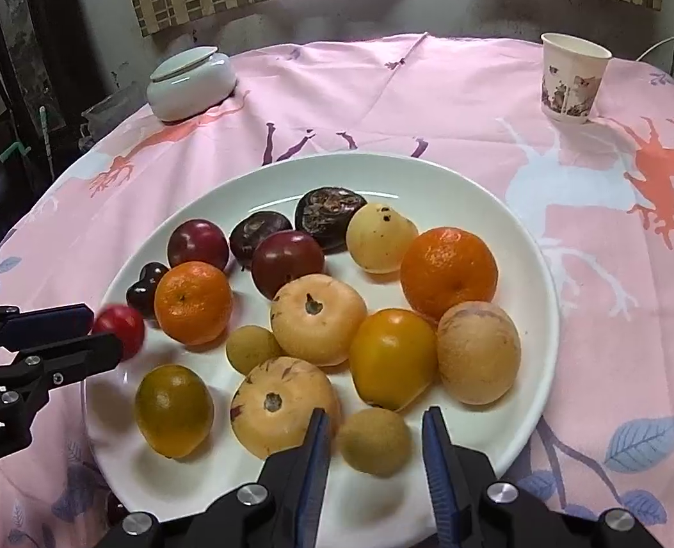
Find the distance between the small tan round fruit at [374, 438] and the camera. Report lengths in centimetres.
=> 13.9 cm.
Find the distance between the point at [620, 429] and the camera. Report lengths in centimetres.
=> 13.4 cm.
What's the depth of the point at [503, 55] in this frame, in centimetres?
=> 46.2 cm.
What is the depth value of the point at [177, 302], in centimetres?
=> 19.3 cm.
Which of the point at [578, 504] and the point at [593, 41] is at the greater distance from the camera?
=> The point at [593, 41].
Guess how far the point at [668, 93] is from the lens. Report lengths in centimetres.
=> 34.5 cm.
